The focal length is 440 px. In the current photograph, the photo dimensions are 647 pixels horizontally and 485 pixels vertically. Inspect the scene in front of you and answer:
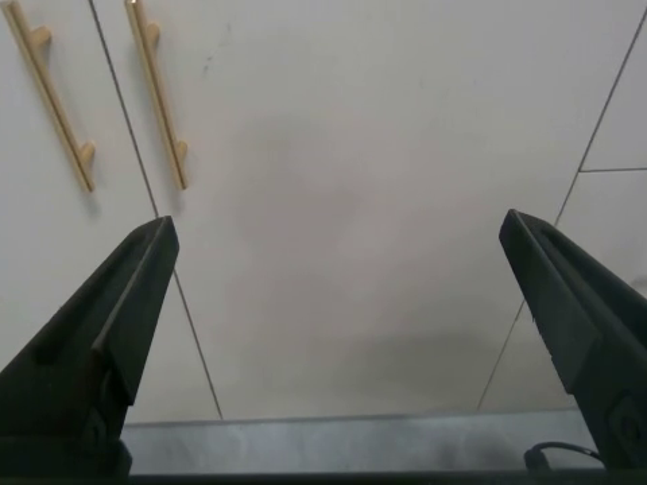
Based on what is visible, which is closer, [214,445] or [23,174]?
[23,174]

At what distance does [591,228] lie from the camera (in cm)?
46.3

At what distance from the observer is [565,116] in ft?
1.23

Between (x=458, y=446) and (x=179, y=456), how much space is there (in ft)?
1.63

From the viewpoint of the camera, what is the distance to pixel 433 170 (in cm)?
40.2

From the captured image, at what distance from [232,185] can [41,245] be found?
217 millimetres

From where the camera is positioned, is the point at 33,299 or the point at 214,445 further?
the point at 214,445

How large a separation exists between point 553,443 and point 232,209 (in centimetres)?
70.1

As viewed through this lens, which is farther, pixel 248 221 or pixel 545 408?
pixel 545 408

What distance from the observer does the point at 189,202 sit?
0.41m

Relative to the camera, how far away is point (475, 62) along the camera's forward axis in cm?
34.0

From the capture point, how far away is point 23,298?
48.6cm

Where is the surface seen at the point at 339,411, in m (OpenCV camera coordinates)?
(0.025, 0.271, 0.698)

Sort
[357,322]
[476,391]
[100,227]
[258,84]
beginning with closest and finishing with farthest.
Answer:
1. [258,84]
2. [100,227]
3. [357,322]
4. [476,391]

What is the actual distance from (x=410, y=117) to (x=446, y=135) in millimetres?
38

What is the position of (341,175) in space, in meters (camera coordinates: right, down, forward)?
(0.016, -0.061, 0.401)

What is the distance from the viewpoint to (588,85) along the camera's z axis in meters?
0.36

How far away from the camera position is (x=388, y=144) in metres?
0.38

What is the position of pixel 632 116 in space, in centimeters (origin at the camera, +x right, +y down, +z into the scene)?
(26.5, -10.8, 38.0)

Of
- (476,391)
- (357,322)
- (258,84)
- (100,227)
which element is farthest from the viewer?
(476,391)

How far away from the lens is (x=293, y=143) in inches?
14.83

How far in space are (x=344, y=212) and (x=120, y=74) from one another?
0.737 feet

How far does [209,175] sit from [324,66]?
0.460ft
